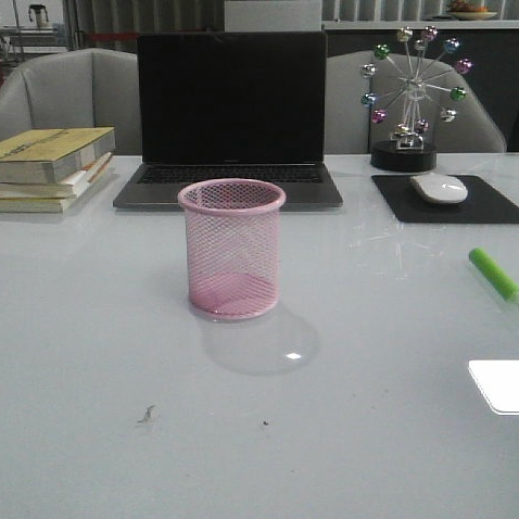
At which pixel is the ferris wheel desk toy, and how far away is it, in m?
(403, 149), 0.875 m
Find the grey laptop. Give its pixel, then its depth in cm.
(238, 103), 86.4 cm
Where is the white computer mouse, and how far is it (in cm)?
(432, 187), 70.6 cm
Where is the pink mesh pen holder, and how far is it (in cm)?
(232, 222), 41.3 cm
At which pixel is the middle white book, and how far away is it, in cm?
(66, 188), 69.7 cm
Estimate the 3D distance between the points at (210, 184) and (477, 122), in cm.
75.4
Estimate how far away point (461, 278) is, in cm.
52.6
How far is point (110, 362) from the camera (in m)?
0.401
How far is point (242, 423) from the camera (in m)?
0.341
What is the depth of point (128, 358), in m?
0.406
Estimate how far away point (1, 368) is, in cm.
39.4
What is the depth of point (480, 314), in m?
0.462
